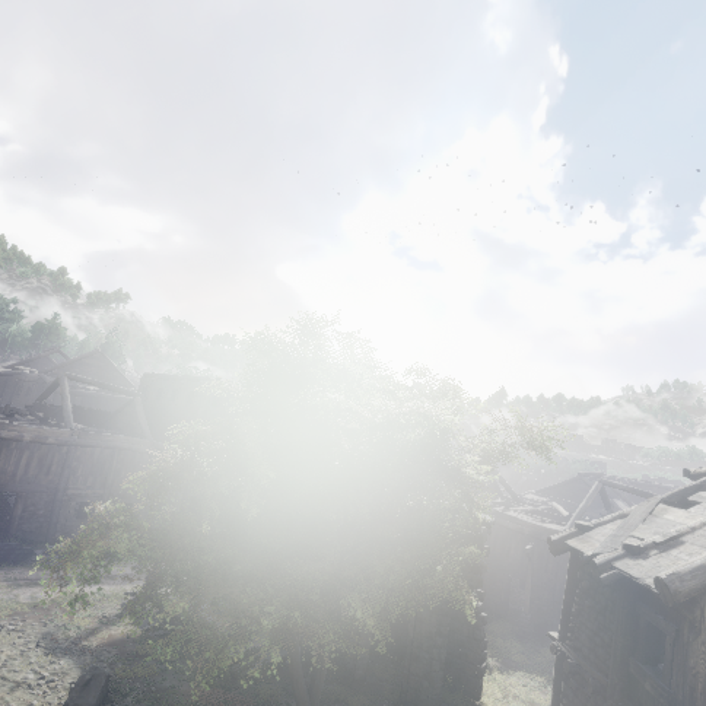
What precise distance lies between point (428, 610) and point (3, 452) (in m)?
22.3

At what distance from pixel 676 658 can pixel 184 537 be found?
10.3 m

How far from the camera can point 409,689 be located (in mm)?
16186

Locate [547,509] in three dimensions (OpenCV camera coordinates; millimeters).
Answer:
(15102, 12004, 35693)

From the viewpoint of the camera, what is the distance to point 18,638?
1547 cm

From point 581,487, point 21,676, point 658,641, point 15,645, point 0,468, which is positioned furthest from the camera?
point 581,487

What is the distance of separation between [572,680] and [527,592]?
13.9 meters

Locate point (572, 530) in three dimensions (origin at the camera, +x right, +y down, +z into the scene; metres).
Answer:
(6.58, 5.25, 13.80)

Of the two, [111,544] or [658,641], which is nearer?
[111,544]

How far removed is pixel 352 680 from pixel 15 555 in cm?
1611

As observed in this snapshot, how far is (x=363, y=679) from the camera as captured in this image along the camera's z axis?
56.8 feet

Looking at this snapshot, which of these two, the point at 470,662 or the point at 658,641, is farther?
the point at 470,662

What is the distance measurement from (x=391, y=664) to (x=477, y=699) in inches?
137

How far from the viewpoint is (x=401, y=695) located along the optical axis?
16240 millimetres

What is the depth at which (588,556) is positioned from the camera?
39.8ft

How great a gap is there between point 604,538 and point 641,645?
2661 mm

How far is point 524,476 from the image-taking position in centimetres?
7862

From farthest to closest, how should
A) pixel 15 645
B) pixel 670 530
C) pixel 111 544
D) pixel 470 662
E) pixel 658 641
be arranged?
pixel 470 662
pixel 15 645
pixel 670 530
pixel 658 641
pixel 111 544

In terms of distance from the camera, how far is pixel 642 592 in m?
10.9

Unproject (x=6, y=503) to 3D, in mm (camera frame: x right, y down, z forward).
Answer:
(-21038, 9171, 30117)

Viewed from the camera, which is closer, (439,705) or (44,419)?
(439,705)

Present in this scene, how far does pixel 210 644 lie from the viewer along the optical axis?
34.4ft

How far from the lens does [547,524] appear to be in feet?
94.9
